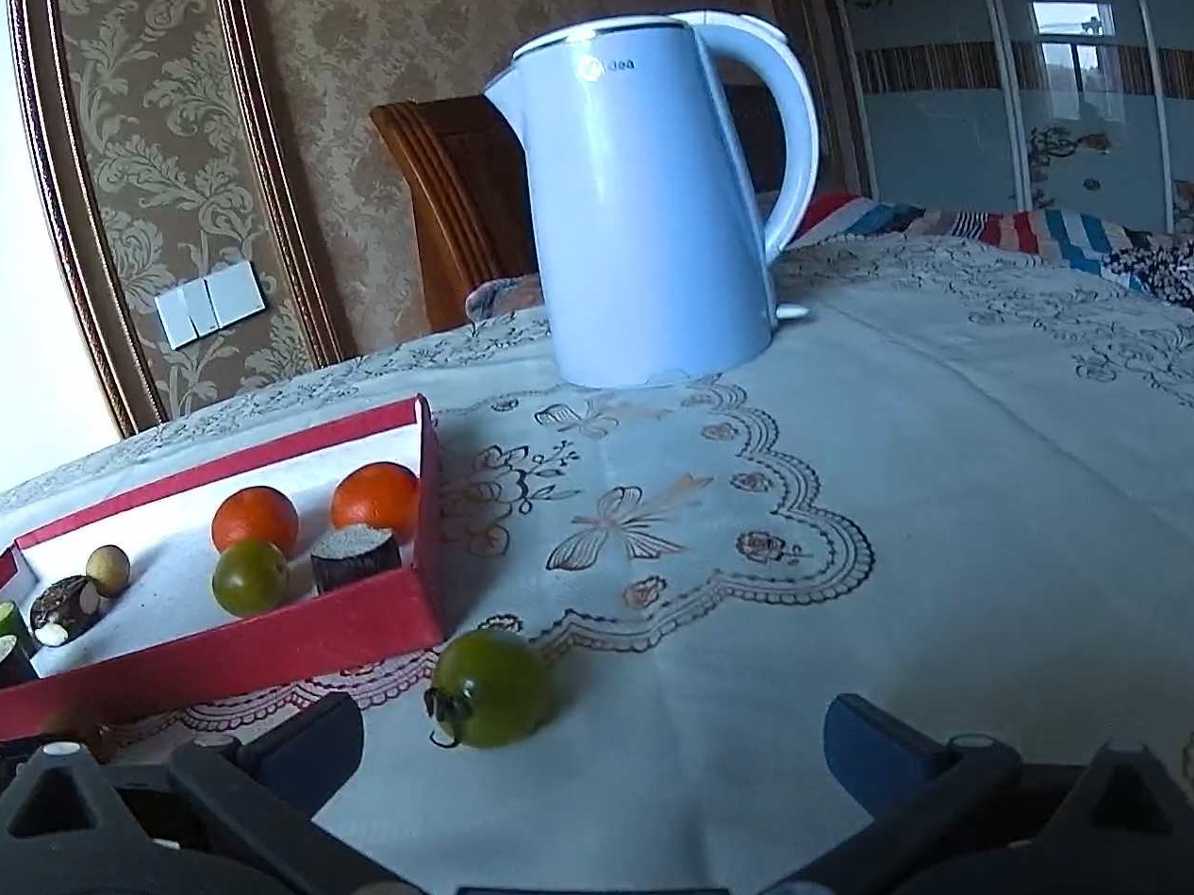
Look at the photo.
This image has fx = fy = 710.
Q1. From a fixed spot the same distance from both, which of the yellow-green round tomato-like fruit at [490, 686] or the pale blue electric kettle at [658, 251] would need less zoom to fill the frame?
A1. The pale blue electric kettle.

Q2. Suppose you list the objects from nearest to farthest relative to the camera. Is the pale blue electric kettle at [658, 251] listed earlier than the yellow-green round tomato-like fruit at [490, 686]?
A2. No.

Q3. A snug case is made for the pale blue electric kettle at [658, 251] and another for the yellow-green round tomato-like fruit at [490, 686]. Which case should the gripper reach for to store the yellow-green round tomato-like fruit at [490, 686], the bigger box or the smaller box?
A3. The smaller box.

